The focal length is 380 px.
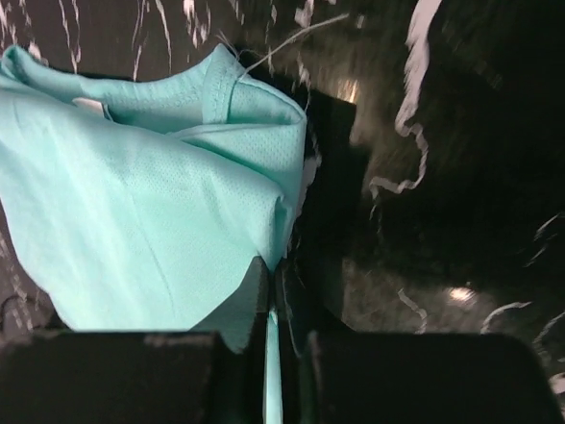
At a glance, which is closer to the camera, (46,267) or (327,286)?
(327,286)

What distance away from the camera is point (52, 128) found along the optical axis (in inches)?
7.53

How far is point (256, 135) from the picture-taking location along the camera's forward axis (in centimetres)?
13.6

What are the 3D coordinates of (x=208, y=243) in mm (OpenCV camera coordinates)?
(-32, 14, 163)

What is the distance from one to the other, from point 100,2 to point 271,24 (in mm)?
98

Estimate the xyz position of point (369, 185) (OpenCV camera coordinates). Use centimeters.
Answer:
(3.1, -1.0, 13.4)

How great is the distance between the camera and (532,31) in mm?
95

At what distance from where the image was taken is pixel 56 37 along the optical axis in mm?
204

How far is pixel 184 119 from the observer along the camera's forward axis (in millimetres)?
167

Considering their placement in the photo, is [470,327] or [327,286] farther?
[327,286]

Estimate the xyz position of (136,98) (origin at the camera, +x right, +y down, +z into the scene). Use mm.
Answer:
(-69, -54, 178)

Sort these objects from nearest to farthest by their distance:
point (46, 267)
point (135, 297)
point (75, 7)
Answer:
point (75, 7), point (135, 297), point (46, 267)

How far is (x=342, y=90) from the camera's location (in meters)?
0.127

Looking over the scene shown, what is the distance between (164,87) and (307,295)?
0.116m

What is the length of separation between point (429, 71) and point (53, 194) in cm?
21.4

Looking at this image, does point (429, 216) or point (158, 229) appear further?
point (158, 229)

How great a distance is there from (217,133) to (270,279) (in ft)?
0.197

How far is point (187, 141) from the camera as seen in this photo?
15.3 cm

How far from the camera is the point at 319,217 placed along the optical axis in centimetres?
15.1

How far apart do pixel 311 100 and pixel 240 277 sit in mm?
77

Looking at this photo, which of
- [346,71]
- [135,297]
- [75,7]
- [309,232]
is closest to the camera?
[346,71]

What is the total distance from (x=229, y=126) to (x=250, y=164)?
1.8 centimetres

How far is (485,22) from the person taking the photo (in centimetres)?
9.9
